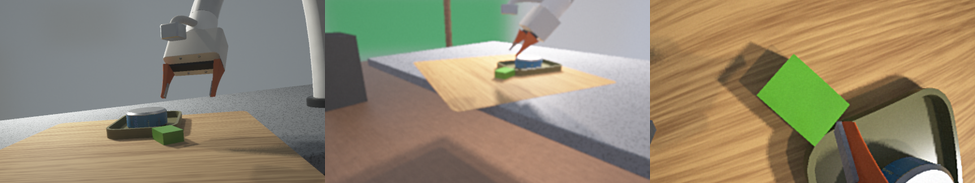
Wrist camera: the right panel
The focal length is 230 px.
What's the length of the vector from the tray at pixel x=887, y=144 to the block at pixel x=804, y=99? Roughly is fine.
They're about 3 inches apart.
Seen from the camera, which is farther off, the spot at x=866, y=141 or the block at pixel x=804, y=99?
The spot at x=866, y=141 is deeper.
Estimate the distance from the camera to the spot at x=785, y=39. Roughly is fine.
Roughly 6 inches from the viewpoint.
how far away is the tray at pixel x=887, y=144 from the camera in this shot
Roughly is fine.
It's about 7 inches away.
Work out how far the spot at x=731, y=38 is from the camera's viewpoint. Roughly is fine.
The depth is 6 inches.
